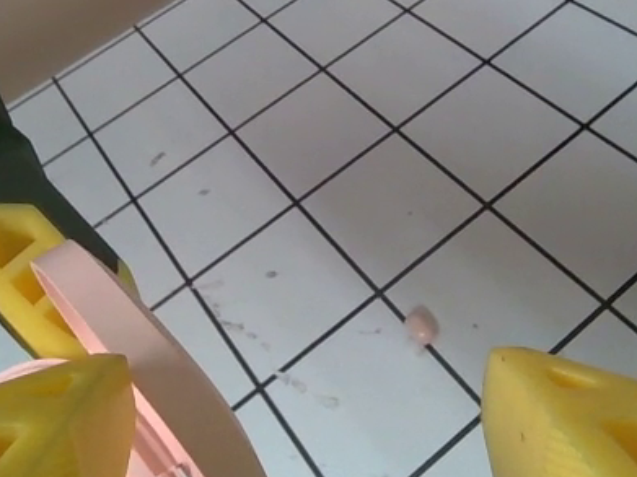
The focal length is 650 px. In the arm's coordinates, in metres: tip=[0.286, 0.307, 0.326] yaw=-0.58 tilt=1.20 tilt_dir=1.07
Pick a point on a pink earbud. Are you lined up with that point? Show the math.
Pink earbud: at (422, 326)
Where the gripper would land if lowered straight down: below the picture
Offset right in the picture: about 0.013 m
Offset up in the picture: about 0.151 m
Picture right, in the arm's axes = (cos(yaw), sin(yaw)) = (cos(-0.58), sin(-0.58)) = (0.836, -0.548)
Picture up, in the arm's axes = (-sin(yaw), cos(yaw)) = (0.548, 0.836)
Move = offset right * picture right + offset up * picture up = 0.013 * (0.836, -0.548) + 0.151 * (0.548, 0.836) = (0.094, 0.119) m
Goal = tip + move = (0.286, 0.307) + (0.094, 0.119) = (0.380, 0.426) m
Length of the move = sqrt(0.094^2 + 0.119^2) = 0.152 m
Lined up (within 0.02 m)? 0.152 >= 0.02, so no
